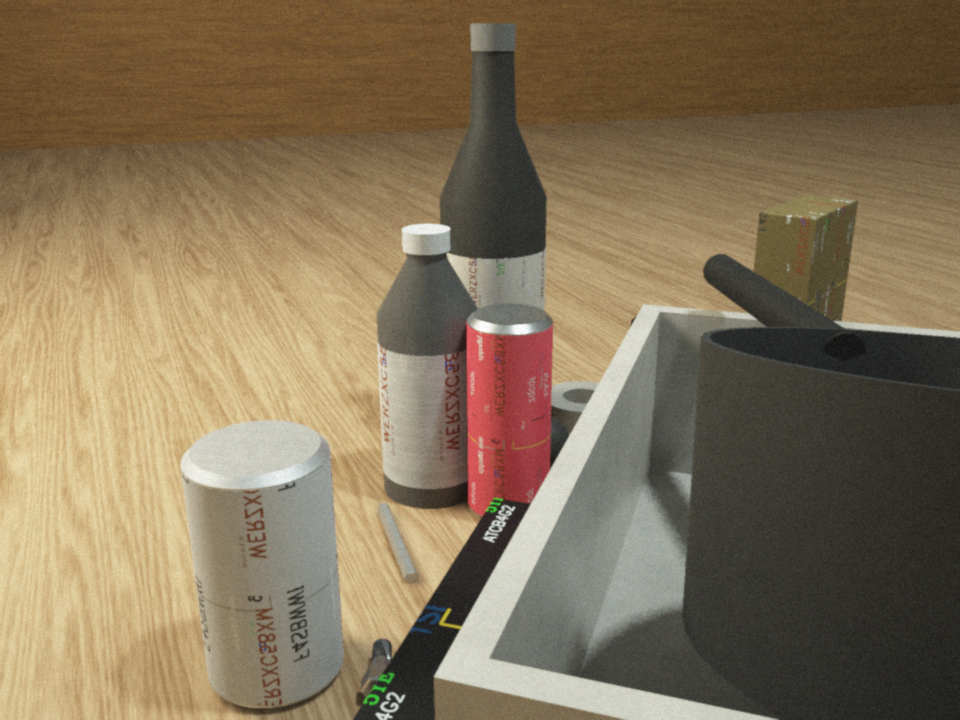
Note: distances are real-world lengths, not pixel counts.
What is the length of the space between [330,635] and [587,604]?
0.125 meters

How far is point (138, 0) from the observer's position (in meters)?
2.365

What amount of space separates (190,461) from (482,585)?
0.155m

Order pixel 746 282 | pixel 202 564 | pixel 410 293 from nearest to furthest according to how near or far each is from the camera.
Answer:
1. pixel 202 564
2. pixel 746 282
3. pixel 410 293

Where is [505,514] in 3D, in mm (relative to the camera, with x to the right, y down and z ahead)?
(15, 88, 521)

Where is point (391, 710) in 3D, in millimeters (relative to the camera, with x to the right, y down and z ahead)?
(-36, 143, 372)

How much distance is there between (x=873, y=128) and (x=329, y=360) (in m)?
2.405

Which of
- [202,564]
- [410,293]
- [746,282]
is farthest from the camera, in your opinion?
[410,293]

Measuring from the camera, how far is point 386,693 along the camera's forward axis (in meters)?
0.382

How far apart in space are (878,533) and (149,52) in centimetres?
251.4

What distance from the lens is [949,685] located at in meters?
0.263

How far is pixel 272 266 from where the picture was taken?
1.214 meters

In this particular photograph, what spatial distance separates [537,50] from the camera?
2.826 metres

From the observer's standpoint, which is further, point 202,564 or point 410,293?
point 410,293

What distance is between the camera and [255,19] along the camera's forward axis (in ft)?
8.161

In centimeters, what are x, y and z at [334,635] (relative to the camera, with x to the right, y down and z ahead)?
(-7.0, 13.2, 43.7)

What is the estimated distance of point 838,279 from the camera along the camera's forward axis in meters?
0.662

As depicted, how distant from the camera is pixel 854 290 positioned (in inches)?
42.99

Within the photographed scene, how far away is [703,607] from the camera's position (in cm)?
33.7

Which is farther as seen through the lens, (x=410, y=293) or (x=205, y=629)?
(x=410, y=293)

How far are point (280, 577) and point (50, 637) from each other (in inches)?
6.51

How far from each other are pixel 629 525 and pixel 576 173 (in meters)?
1.472
